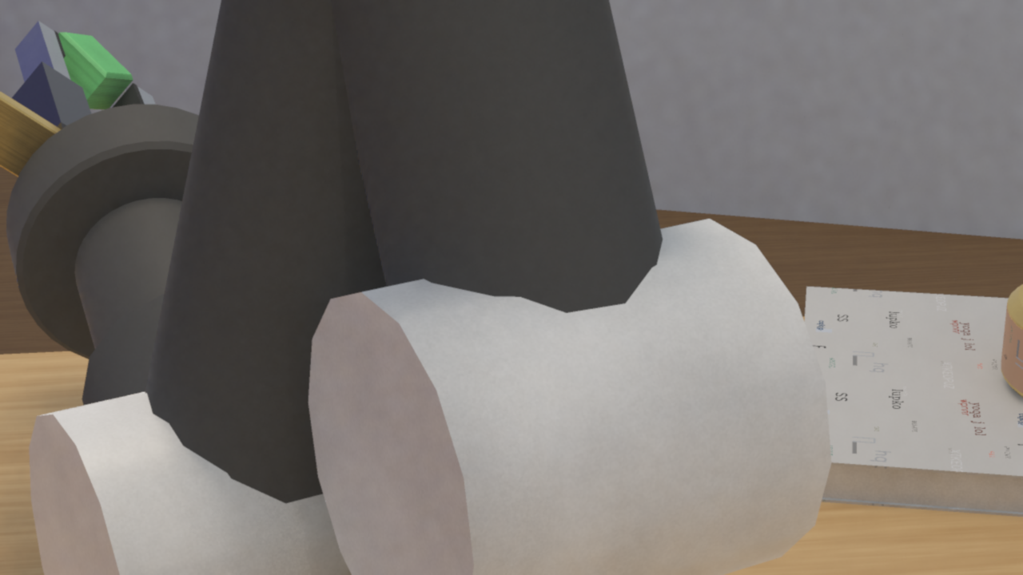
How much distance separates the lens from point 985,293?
2620 millimetres

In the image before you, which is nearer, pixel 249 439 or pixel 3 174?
pixel 249 439

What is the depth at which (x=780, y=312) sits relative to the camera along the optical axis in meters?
0.434

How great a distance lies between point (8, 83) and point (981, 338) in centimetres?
250.3

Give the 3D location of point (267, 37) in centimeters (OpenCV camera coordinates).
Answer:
(-5.5, -5.7, 44.7)

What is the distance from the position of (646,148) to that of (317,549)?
7.958 feet

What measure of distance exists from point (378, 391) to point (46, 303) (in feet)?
0.767

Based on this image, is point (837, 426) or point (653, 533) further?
point (837, 426)

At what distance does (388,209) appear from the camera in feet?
1.428

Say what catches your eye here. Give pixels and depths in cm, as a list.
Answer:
- block (94,69): 72.6 cm

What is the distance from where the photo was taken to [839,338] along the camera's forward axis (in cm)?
81.7

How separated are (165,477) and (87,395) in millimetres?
93

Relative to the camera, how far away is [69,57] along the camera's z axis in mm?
728

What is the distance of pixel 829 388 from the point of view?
773 millimetres

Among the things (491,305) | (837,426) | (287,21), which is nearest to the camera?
(491,305)

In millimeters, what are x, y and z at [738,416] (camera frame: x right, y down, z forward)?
(49, 28, 423)

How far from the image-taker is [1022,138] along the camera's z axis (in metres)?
2.745

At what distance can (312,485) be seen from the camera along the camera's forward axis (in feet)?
1.586
